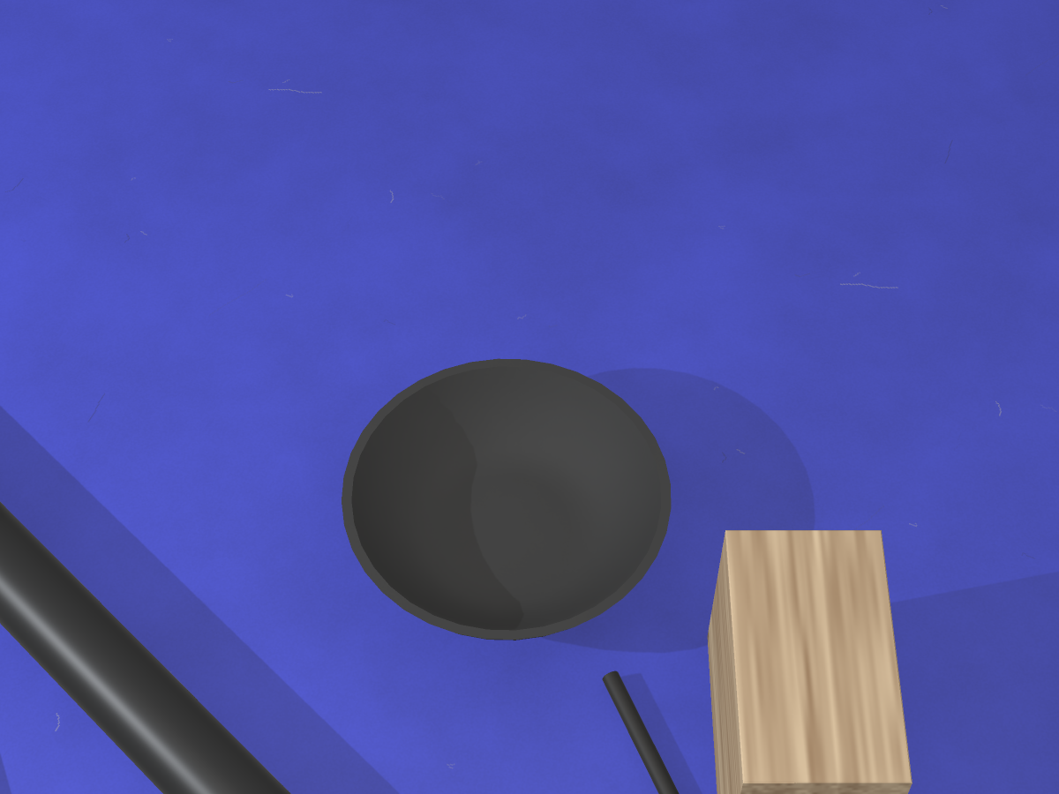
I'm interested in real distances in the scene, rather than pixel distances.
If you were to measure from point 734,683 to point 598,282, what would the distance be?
7.48 inches

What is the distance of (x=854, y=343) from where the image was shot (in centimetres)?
64.0

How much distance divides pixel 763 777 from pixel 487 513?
0.478ft

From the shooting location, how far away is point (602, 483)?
0.599 meters

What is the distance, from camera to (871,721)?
49.5cm

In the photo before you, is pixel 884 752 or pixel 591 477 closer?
pixel 884 752

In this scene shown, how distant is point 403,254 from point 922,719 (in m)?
0.233

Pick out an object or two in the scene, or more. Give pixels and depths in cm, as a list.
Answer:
- block [806, 666]: 50.3 cm

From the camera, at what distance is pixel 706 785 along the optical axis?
1.810 ft

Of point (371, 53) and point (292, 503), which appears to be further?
point (371, 53)

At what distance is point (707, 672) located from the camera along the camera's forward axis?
57.2cm

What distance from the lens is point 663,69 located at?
71.0 centimetres

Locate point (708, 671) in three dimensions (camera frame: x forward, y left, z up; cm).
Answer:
(57.2, -5.3, -8.1)

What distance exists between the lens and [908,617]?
58.2cm

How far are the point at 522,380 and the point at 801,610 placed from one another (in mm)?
133

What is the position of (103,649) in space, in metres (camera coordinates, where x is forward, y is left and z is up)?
(0.547, 0.120, -0.071)

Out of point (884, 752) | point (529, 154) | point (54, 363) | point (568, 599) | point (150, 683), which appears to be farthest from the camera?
point (529, 154)

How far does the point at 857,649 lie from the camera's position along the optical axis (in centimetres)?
50.6
